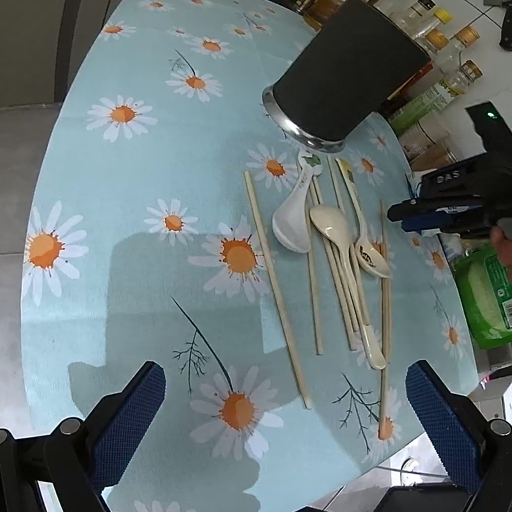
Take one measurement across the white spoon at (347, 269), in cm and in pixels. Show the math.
Physical size ≈ 15.4 cm
Edges: (322, 205), (386, 363)
Size in pixels = √((386 - 322)² + (363 - 205)²) = 170 px
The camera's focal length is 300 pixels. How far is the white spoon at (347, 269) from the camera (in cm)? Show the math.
Depth = focal length · physical size / size in pixels = 300 · 15.4 / 170 = 27.2 cm
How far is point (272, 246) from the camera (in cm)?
23.2
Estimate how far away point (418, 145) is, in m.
0.418
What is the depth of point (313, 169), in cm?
27.9
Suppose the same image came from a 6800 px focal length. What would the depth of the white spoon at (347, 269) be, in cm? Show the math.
Depth = focal length · physical size / size in pixels = 6800 · 15.4 / 170 = 616.0 cm
